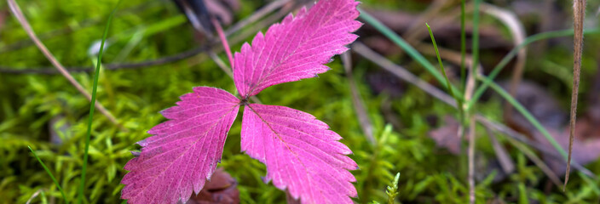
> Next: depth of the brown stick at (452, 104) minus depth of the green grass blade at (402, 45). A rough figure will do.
Approximately 3 cm.
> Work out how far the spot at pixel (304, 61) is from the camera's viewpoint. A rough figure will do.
That's 13 cm.
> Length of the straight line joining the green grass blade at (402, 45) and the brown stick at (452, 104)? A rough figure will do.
Looks like 5 cm.
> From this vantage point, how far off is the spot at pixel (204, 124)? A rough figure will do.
Estimated at 12 cm.
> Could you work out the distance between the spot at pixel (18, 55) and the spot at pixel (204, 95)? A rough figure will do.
approx 13 cm
